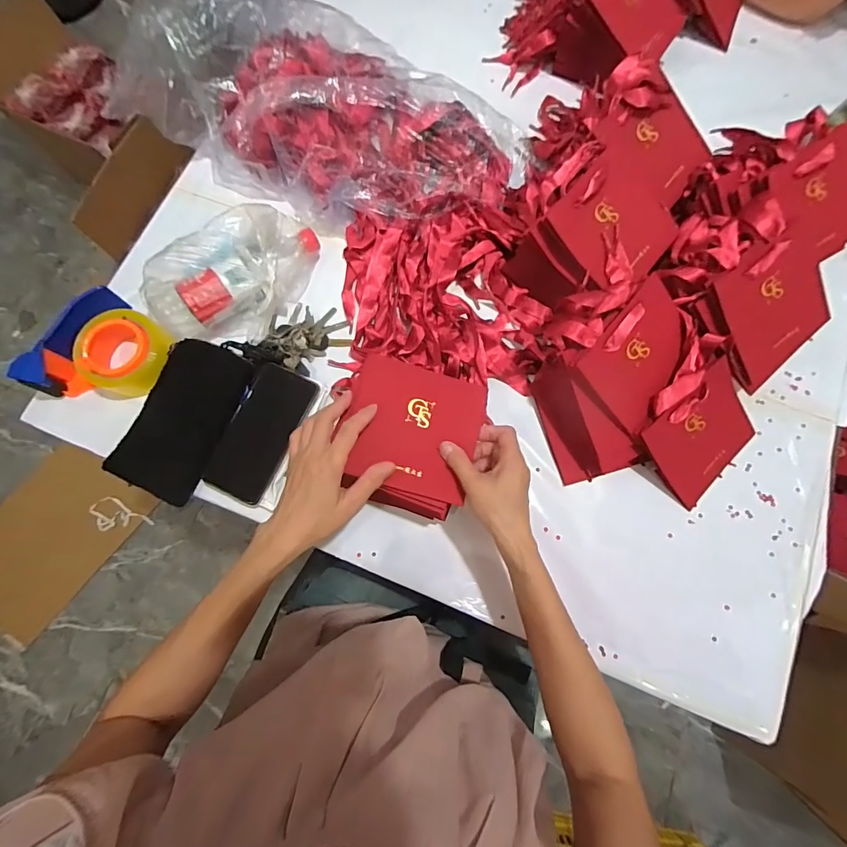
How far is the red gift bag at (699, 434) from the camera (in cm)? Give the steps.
Edges: (722, 357), (688, 509)
True span ≈ 19.3 cm
Span in the image = √((722 − 688)² + (509 − 357)²) = 156 px
Focal length ≈ 420 px
Depth = focal length × true span ÷ span in the image = 420 × 19.3 ÷ 156 = 52.0 cm
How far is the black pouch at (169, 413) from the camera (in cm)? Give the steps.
Edges: (222, 347), (141, 489)
True span ≈ 20.4 cm
Span in the image = √((222 − 141)² + (489 − 347)²) = 163 px
Depth = focal length × true span ÷ span in the image = 420 × 20.4 ÷ 163 = 52.6 cm
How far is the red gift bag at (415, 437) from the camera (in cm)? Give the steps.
Edges: (447, 376), (411, 511)
True span ≈ 15.1 cm
Span in the image = √((447 − 411)² + (511 − 376)²) = 140 px
Depth = focal length × true span ÷ span in the image = 420 × 15.1 ÷ 140 = 45.3 cm
